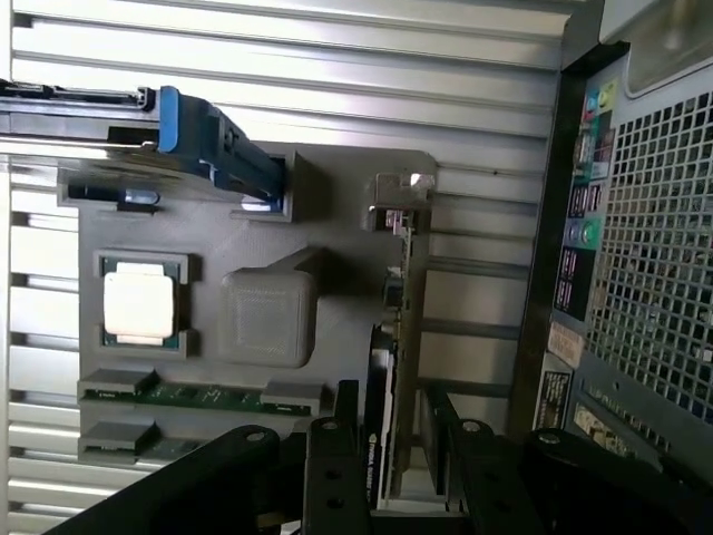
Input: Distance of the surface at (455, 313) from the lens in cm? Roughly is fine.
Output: 28 cm
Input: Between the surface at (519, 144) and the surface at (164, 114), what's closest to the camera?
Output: The surface at (164, 114)
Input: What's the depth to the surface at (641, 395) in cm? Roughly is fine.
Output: 17 cm
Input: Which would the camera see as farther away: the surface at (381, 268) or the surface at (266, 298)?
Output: The surface at (381, 268)
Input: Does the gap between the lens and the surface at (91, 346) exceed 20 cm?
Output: Yes
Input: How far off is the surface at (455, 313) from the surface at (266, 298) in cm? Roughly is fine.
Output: 17 cm
